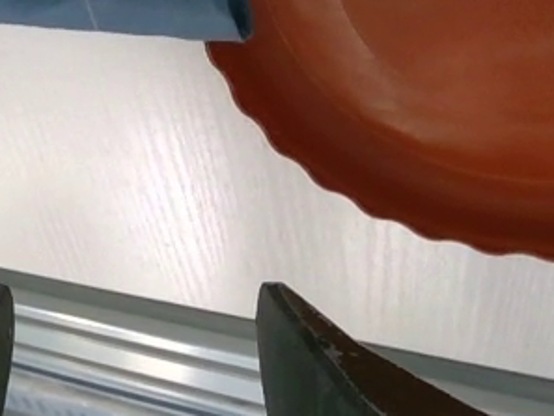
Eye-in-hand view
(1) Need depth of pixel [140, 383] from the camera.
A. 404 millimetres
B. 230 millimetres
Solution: A
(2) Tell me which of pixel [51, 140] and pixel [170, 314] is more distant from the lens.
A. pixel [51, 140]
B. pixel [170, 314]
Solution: B
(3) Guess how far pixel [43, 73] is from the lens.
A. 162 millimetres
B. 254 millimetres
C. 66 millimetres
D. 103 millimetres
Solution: B
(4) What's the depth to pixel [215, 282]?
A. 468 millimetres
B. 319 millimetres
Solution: B
